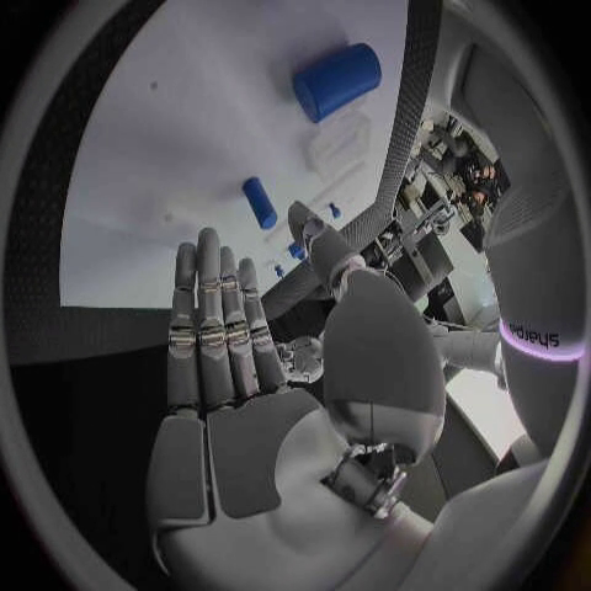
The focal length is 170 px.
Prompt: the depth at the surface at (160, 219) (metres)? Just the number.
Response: 0.107

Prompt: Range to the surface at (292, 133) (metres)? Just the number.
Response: 0.119

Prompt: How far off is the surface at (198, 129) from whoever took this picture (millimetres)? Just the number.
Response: 77

